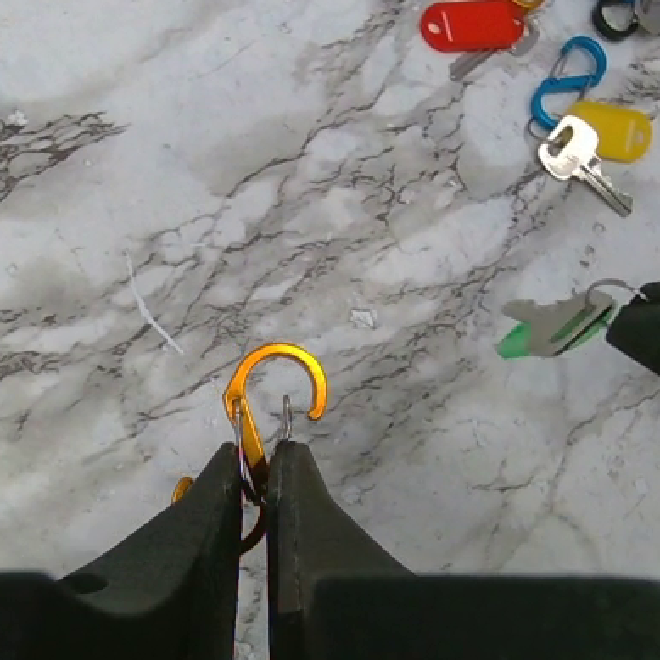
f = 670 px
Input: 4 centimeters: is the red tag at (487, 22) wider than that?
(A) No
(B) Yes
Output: A
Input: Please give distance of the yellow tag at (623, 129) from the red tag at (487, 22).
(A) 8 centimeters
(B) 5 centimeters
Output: A
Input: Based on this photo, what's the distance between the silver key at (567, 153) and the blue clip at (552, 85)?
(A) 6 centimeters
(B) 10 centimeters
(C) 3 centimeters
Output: C
